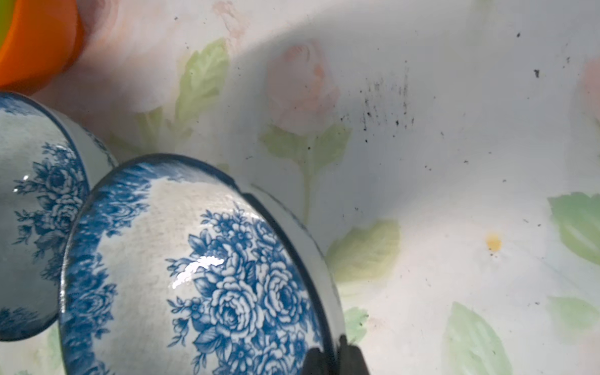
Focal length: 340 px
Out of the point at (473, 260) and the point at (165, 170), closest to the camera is the point at (165, 170).
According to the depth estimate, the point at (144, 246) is 146 mm from the camera.
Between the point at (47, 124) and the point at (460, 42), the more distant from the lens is the point at (47, 124).
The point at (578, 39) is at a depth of 152 mm.
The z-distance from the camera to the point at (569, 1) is 152 mm.
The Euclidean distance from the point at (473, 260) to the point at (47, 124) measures 240 mm.
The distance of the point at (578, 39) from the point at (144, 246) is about 217 mm.
